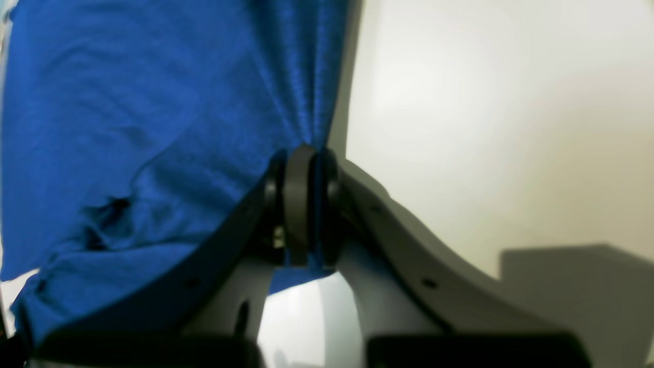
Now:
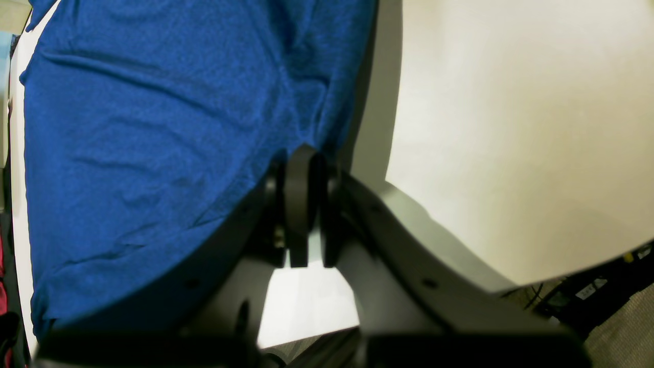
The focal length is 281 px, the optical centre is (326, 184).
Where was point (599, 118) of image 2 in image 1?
out of view
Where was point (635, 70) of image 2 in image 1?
out of view
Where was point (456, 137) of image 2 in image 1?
[626, 191]
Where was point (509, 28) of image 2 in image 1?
out of view
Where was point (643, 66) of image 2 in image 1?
out of view
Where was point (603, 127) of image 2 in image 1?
out of view
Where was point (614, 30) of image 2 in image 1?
out of view
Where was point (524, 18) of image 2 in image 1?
out of view
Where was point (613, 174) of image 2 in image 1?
out of view
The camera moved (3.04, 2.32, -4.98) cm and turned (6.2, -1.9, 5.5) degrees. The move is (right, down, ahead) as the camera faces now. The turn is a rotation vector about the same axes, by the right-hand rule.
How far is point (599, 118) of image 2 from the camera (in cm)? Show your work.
Match in image 1: out of view, so can't triangulate
Estimated depth ~ 10.2 cm
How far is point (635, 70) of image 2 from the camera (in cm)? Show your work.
Match in image 1: out of view, so can't triangulate
Estimated depth ~ 9.7 cm
